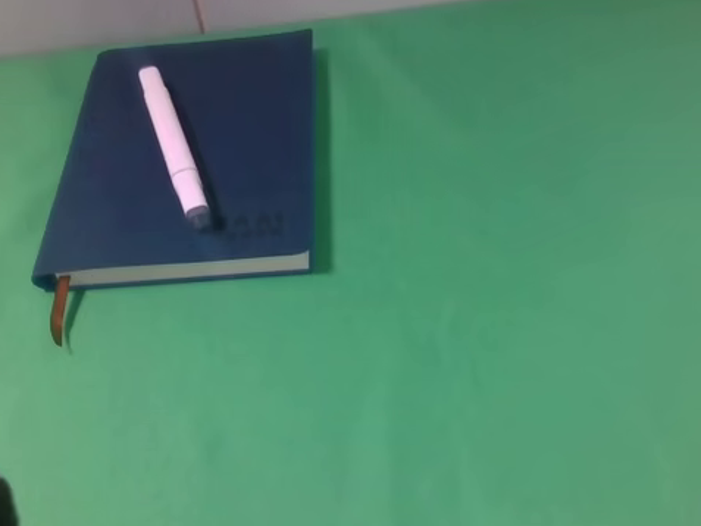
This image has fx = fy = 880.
[request] i need the depth for the notebook at pixel column 256, row 131
Reply in plain English.
[reply] In camera coordinates, the notebook at pixel column 256, row 131 has a depth of 560 mm.
[request] Is the point at column 700, row 25 nearer the camera than the point at column 482, row 188, or is it the reverse? Reply in plain English.
[reply] The nearer to the camera, of the point at column 700, row 25 and the point at column 482, row 188, is the point at column 482, row 188.
[request] I'd like to know which is nearer the camera: the point at column 290, row 457 or the point at column 606, row 200. Reply in plain English.
[reply] Measured from the camera, the closer of the point at column 290, row 457 and the point at column 606, row 200 is the point at column 290, row 457.
[request] Need to know if the point at column 127, row 287 is further from the camera than the point at column 312, row 19.
[reply] nope
[request] Can you estimate how far the point at column 606, row 200 is from the notebook at pixel column 256, row 131? Reply in plain English.
[reply] The vector from the notebook at pixel column 256, row 131 to the point at column 606, row 200 has a length of 216 mm.
